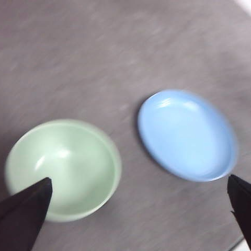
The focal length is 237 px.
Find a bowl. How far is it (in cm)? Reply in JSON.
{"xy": [64, 168], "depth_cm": 35.3}
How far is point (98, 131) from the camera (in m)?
0.418
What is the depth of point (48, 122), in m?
0.395
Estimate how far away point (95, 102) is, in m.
0.448
